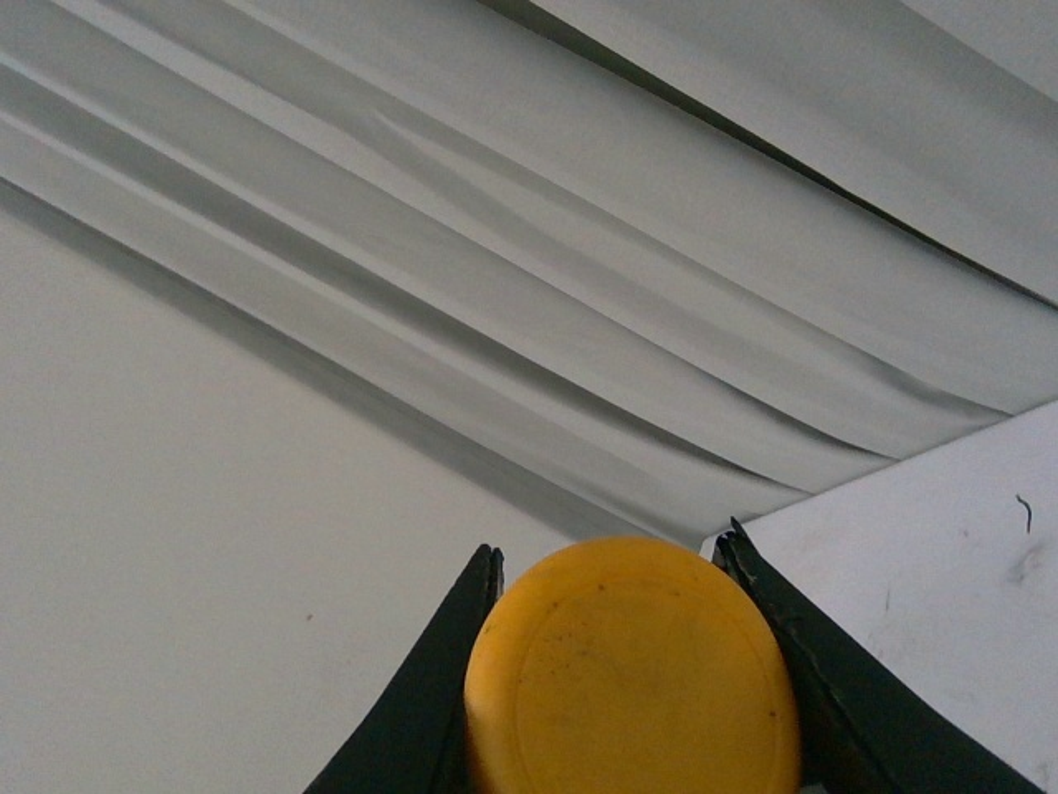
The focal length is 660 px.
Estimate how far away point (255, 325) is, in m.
0.837
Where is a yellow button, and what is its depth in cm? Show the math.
Location: (625, 674)
Endpoints: (470, 665), (782, 665)
Apparent size = 782 - 470 = 312 px
Physical size ~ 3.4 cm
Depth = focal length * physical size / apparent size = 660 * 3.4 / 312 = 7.2 cm
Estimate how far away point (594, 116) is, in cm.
39.6
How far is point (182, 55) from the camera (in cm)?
49.4
